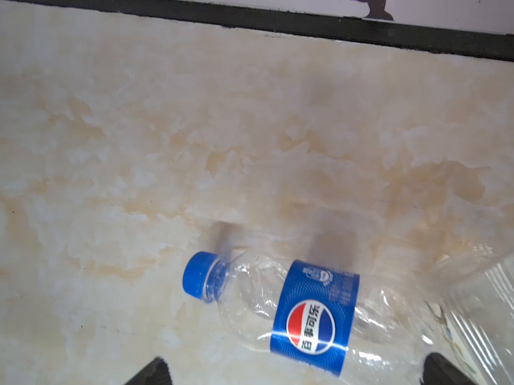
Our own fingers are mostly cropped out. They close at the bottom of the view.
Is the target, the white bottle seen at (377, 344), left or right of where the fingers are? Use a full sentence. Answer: Relative to the gripper, the white bottle is on the right.
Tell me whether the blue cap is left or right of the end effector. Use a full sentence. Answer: Aligning the TCP with the blue cap requires a shift to the left.
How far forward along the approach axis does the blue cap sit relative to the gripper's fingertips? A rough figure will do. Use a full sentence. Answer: Projected onto the approach axis, the distance from the fingertips to the blue cap comes to 8 cm.
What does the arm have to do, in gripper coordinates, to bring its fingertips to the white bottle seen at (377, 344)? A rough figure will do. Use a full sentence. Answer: Measured from the fingertips in the end effector's frame, the white bottle seen at (377, 344) lies 6 cm right, 7 cm down and 7 cm forward.
